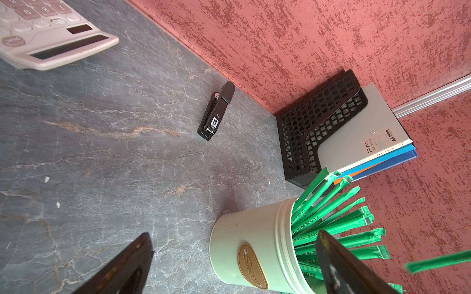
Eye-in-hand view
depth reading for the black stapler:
373 mm
